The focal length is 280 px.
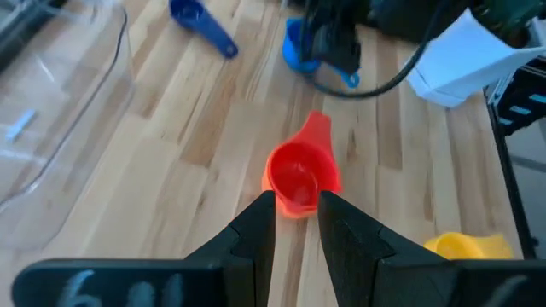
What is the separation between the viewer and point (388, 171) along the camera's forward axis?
399 mm

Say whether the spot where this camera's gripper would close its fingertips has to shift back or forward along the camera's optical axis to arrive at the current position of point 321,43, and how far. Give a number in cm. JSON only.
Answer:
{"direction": "forward", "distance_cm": 17.5}

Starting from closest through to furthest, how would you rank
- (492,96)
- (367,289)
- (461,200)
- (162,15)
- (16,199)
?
(367,289) < (16,199) < (461,200) < (162,15) < (492,96)

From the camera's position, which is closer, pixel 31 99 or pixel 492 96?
pixel 31 99

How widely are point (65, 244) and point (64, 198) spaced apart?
1.93 inches

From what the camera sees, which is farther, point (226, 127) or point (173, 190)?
point (226, 127)

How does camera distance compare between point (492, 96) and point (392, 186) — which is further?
point (492, 96)

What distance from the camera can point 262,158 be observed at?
0.36m

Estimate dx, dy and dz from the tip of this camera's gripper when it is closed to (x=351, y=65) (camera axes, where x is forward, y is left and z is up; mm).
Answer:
(189, -73, 117)

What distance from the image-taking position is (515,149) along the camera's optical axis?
5.801 feet

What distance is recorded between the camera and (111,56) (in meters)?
0.38

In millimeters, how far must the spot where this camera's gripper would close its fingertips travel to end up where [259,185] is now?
240

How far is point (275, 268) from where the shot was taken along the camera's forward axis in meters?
0.31

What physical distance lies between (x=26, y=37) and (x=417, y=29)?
0.47m

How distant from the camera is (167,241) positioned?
0.966ft

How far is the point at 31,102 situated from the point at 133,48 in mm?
144

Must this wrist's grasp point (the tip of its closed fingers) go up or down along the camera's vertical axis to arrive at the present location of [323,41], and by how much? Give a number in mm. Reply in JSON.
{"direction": "up", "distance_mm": 138}

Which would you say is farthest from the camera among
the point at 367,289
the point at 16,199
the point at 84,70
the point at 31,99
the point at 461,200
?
the point at 461,200

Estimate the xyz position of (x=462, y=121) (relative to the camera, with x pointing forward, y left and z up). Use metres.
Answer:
(0.483, -0.331, 0.061)

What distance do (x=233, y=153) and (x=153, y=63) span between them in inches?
7.07

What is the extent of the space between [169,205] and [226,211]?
65mm

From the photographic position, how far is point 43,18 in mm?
375

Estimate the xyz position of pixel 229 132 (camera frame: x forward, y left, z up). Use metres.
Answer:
(0.370, 0.061, 0.031)

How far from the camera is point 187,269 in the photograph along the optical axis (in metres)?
0.04

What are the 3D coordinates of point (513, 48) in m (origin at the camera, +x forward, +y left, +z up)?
(0.360, -0.314, 0.142)

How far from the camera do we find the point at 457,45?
0.40 metres

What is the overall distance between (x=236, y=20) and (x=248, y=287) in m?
0.49
